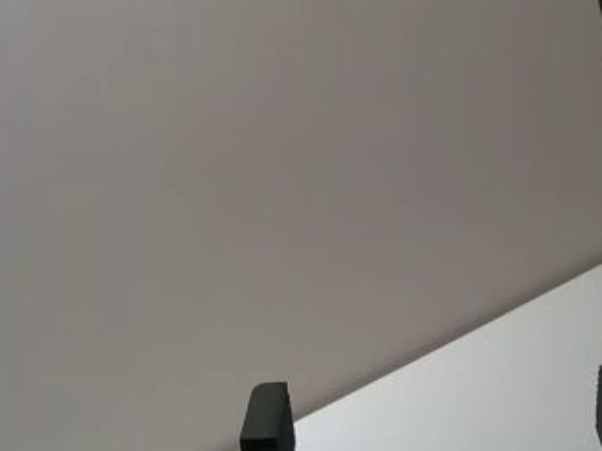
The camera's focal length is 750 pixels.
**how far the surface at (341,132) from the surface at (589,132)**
about 224 millimetres

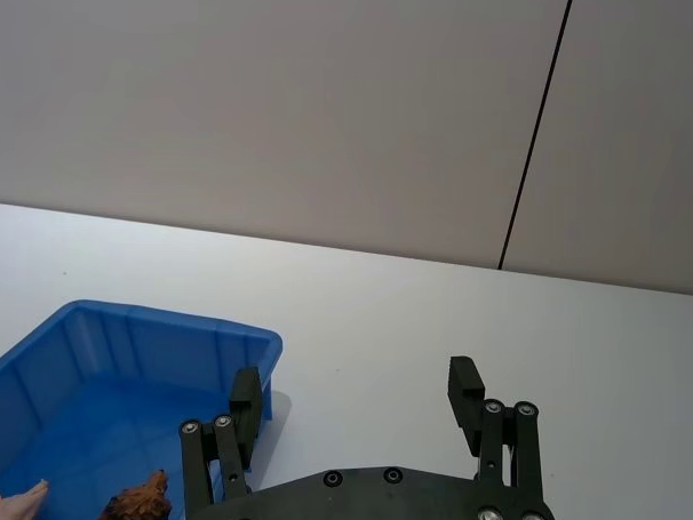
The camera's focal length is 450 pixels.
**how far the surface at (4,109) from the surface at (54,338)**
about 426 millimetres

